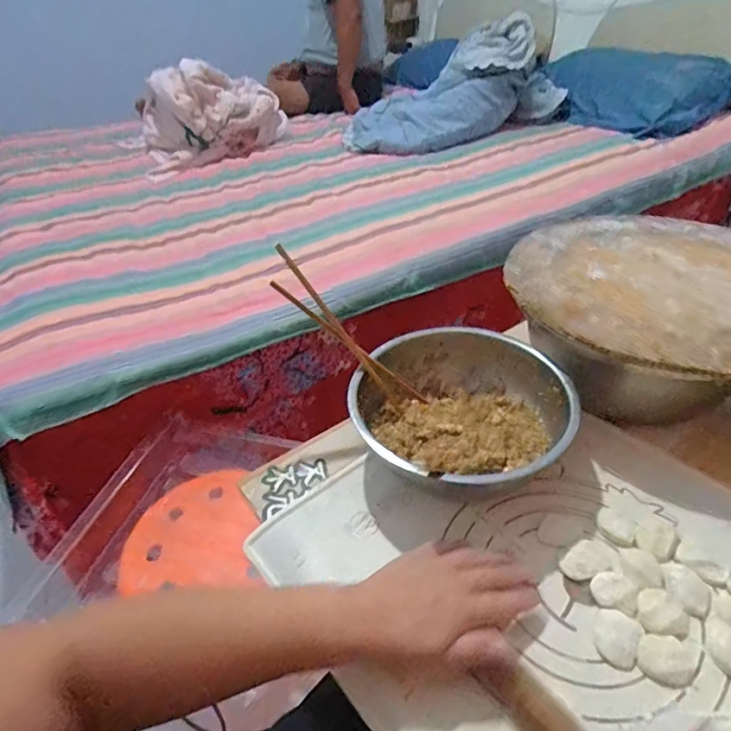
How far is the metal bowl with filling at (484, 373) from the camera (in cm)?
54.9
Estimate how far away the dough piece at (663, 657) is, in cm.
38.0
